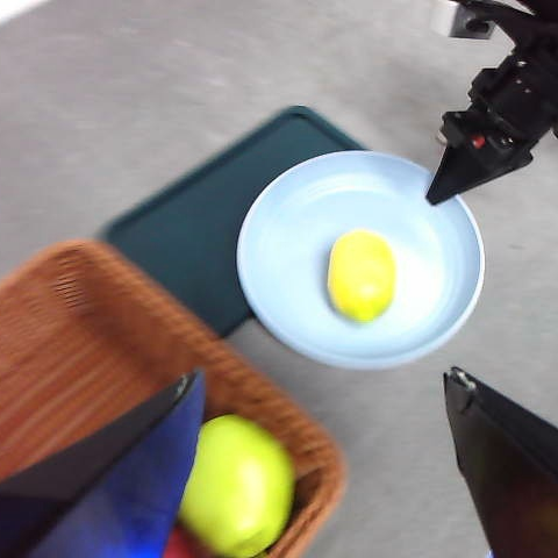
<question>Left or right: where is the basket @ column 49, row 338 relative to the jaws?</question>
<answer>left</answer>
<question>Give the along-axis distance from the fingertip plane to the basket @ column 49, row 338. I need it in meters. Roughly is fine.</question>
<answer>0.27m</answer>
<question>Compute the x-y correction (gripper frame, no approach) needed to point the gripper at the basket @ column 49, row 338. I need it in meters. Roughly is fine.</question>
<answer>0.23m to the left, 0.13m down</answer>
